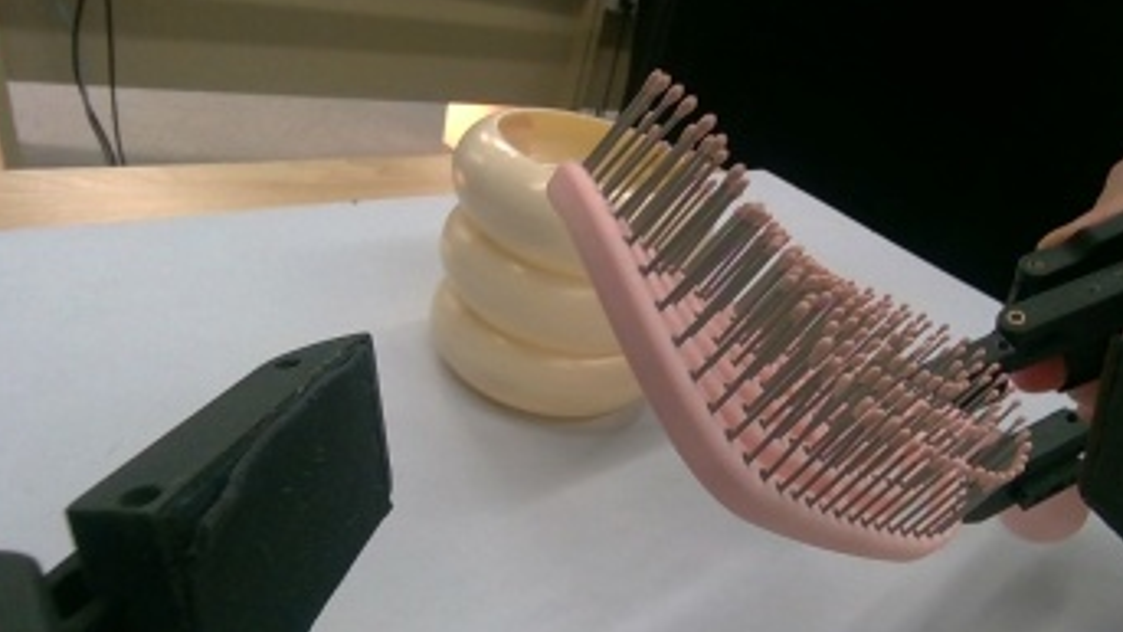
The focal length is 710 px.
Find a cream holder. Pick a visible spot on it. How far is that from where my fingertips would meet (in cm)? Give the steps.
Where the fingertips would meet: at (721, 360), depth ≈ 11.2 cm
Cream holder: at (525, 342), depth ≈ 26.8 cm
Ahead = object depth - fingertip depth = 26.8 - 11.2 = 15.6 cm
Right of the fingertips ≈ -6.0 cm
Down from the fingertips ≈ -0.4 cm
Total distance = √(ahead² + right² + down²) = √(15.6² + (-6.0)² + (-0.4)²) = 16.7 cm
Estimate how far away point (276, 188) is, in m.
0.423
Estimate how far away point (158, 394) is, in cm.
24.5
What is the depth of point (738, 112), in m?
1.374
